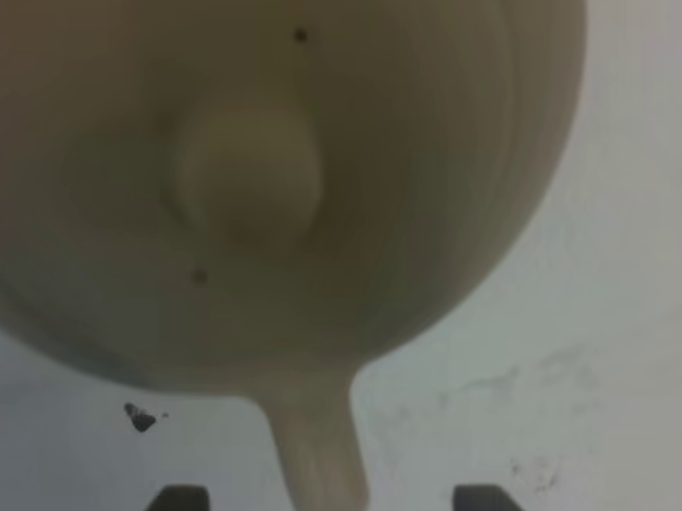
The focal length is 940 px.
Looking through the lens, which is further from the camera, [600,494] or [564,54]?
[600,494]

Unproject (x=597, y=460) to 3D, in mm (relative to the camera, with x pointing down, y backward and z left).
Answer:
(44, -204, -55)

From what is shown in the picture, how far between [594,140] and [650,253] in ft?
0.089

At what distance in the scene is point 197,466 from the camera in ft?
0.625

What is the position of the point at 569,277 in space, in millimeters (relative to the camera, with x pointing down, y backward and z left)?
(4, -182, -44)

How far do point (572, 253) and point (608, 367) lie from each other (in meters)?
0.029

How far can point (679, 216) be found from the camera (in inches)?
7.05

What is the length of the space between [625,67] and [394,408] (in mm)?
78

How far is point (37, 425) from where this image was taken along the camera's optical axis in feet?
0.594

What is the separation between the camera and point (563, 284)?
0.598 ft

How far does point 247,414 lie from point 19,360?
0.045 m

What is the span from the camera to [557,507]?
208 millimetres

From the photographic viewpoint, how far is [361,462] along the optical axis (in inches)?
7.69

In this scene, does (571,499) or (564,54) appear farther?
(571,499)

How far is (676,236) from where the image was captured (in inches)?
7.12

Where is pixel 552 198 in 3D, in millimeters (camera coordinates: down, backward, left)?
(-10, -174, -39)

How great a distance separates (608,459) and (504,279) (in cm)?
5.3

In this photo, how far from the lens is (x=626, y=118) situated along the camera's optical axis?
0.169 meters

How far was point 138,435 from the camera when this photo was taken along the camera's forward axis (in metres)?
0.185
